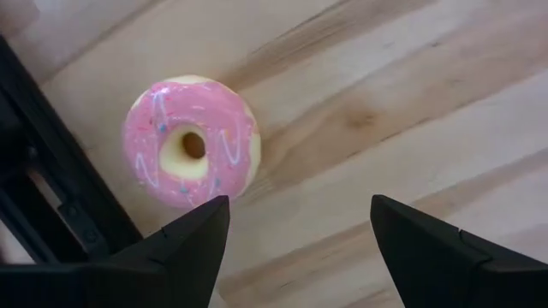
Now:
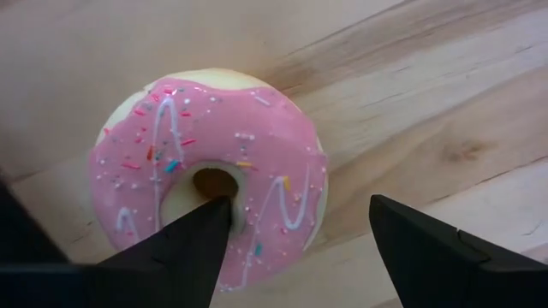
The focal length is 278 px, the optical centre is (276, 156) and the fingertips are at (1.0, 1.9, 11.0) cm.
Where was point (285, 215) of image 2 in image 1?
[229, 155]
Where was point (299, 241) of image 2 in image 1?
[241, 173]
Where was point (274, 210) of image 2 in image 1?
[223, 153]
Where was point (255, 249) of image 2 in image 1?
[215, 181]
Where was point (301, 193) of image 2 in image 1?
[236, 140]
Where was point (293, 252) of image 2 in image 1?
[238, 181]
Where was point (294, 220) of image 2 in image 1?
[235, 158]
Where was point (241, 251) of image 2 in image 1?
[207, 182]
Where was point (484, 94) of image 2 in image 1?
[367, 77]
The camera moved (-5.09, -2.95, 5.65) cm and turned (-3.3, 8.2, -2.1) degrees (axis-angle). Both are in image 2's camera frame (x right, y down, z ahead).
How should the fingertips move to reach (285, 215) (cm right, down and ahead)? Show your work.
In image 1: (229, 155)
Lens distortion: small
Corrected for the turn = (229, 155) rotated by (3.3, -8.2, 2.1) degrees = (187, 136)
Shift in x = 187 - 285 = -98 px
Pixels from centre = 187 - 276 = -89 px
Depth = (focal length * move right - pixels from centre * move ahead) / shift = (278 * (-5.09) - (-89) * 5.65) / (-98) = (-1415.02 - (-502.85)) / (-98) = -912.17 / (-98) = 9.3 cm
Right of the camera = (x - centre x) * depth / focal length = (285 - 276) * 9.3 / 278 = 0.3 cm
Down from the camera = (y - centre y) * depth / focal length = (215 - 156) * 9.3 / 278 = 2.0 cm
Offset = (right, down, depth) - fingertips = (0.3, 2.0, 9.3) - (1.0, 1.9, 11.0) = (-0.7, 0.1, -1.7) cm
Between the fingers? yes
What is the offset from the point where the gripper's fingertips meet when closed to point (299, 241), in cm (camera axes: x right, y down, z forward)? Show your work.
In image 1: (241, 173)
Lens distortion: small
Corrected for the turn = (241, 173) rotated by (3.3, -8.2, 2.1) degrees = (199, 155)
Shift in x = 199 - 299 = -100 px
Pixels from centre = 199 - 276 = -77 px
Depth = (focal length * move right - pixels from centre * move ahead) / shift = (278 * (-5.09) - (-77) * 5.65) / (-100) = (-1415.02 - (-435.05)) / (-100) = -979.97 / (-100) = 9.8 cm
Right of the camera = (x - centre x) * depth / focal length = (299 - 276) * 9.8 / 278 = 0.8 cm
Down from the camera = (y - centre y) * depth / focal length = (241 - 156) * 9.8 / 278 = 3.0 cm
Offset = (right, down, depth) - fingertips = (0.8, 3.0, 9.8) - (1.0, 1.9, 11.0) = (-0.2, 1.1, -1.2) cm
Between the fingers? yes
